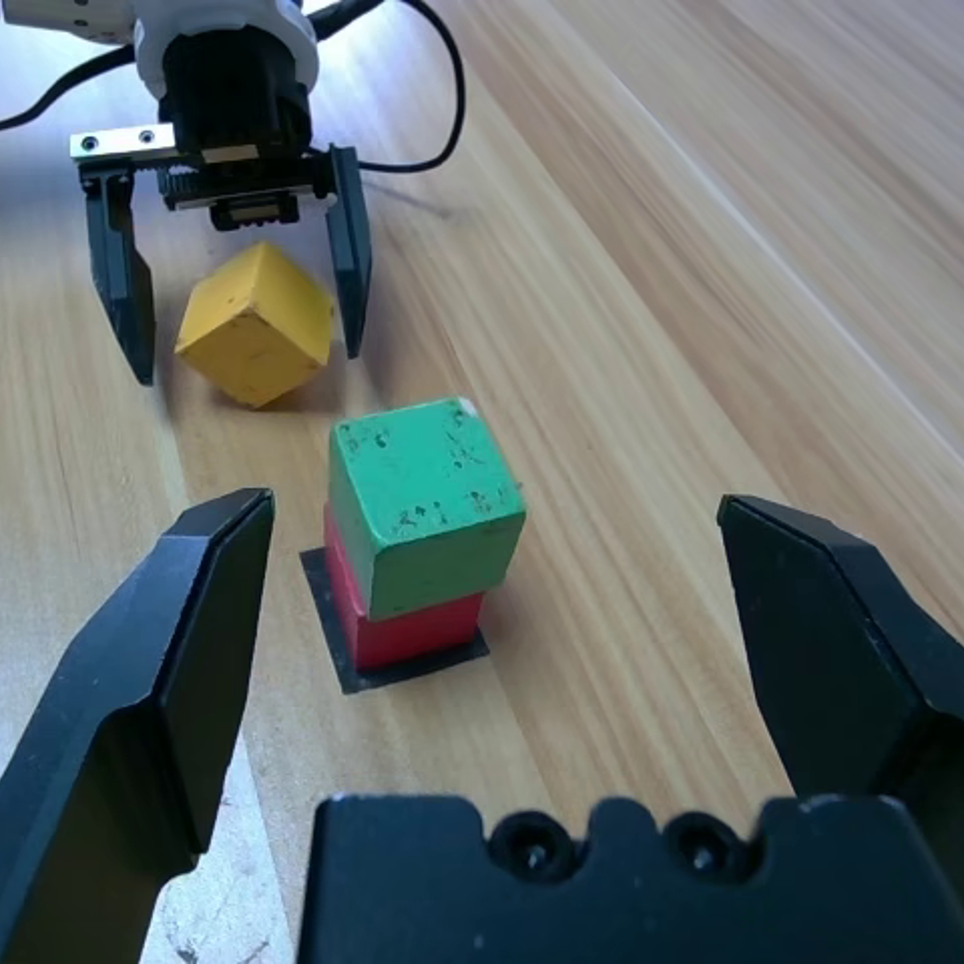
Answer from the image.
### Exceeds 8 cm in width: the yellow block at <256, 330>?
no

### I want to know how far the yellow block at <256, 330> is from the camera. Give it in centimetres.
28 cm

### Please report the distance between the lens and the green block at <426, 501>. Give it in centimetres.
20 cm

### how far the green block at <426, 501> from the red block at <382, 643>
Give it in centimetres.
6 cm

